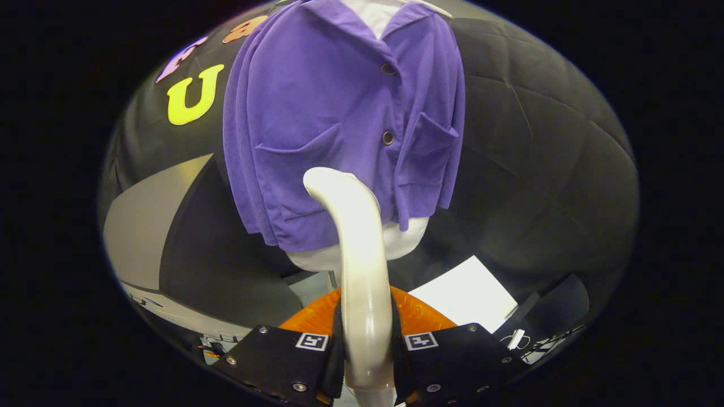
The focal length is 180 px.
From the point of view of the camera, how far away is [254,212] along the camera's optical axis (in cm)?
26.1

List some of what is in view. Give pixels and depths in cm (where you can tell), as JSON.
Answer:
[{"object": "pocket", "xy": [297, 170], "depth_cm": 25.2}, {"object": "white sheet", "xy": [466, 291], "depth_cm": 49.5}, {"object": "white mannequin torso", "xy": [396, 240], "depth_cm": 37.7}, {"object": "purple shirt", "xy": [334, 124], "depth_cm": 23.5}, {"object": "garment steamer", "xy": [357, 266], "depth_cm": 10.8}, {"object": "grey panel", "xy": [144, 225]}]

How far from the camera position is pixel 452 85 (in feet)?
0.714

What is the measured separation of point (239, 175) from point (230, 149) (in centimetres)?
5.3

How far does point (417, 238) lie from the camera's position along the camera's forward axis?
399 millimetres

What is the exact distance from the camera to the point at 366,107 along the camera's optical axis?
0.228 metres

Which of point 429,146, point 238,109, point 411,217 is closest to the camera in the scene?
point 238,109

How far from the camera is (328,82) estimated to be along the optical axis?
191mm

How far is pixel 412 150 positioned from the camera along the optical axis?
289 mm

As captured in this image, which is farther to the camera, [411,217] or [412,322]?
[411,217]

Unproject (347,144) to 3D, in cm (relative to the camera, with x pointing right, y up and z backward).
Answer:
(-3.0, 10.5, -25.8)

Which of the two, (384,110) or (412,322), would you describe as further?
(384,110)

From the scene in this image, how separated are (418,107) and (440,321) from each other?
0.982 ft

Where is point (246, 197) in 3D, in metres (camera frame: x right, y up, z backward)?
(-0.206, 0.015, -0.261)

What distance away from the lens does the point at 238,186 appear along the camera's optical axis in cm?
24.6

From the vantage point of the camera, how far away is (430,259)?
105.2 centimetres

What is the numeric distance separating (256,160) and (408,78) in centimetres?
26.6

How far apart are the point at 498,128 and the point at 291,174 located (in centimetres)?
69.3
